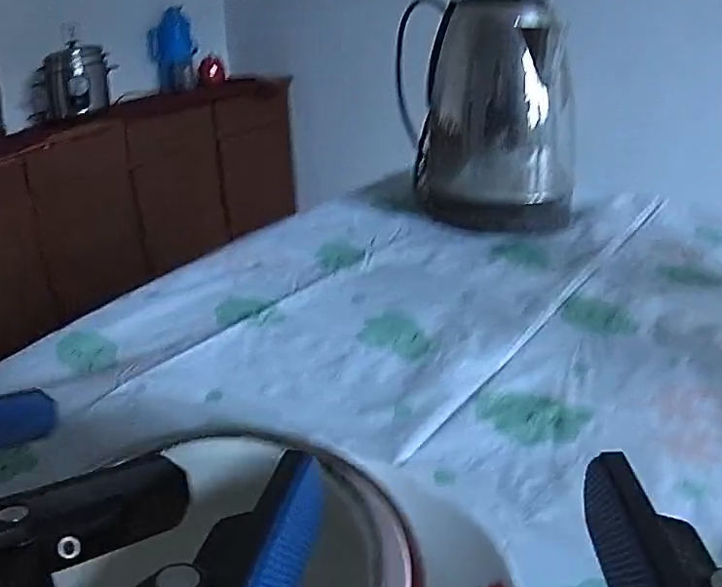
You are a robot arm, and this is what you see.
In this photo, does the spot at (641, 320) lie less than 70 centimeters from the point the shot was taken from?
yes
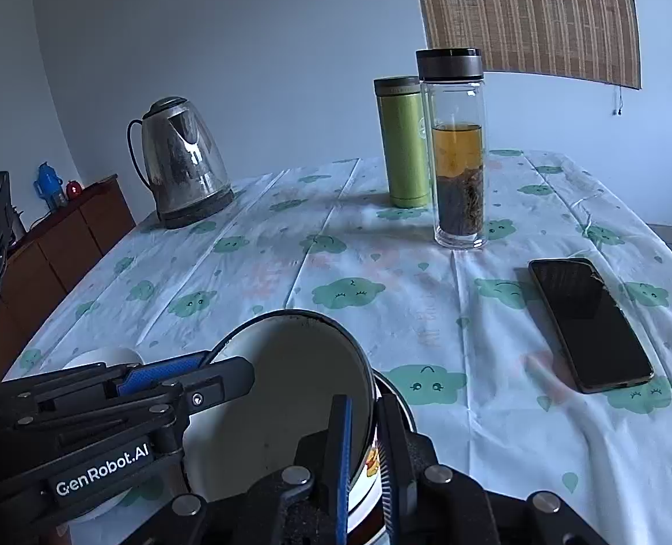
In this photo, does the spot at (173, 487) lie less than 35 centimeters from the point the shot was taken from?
yes
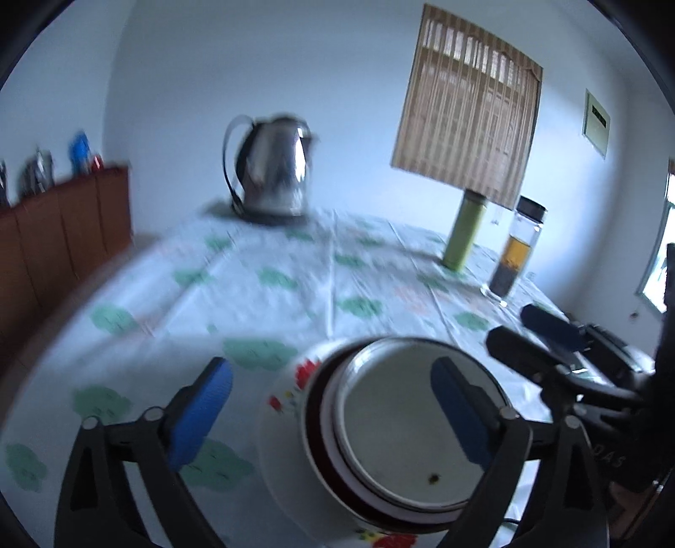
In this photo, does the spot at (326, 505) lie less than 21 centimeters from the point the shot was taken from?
yes
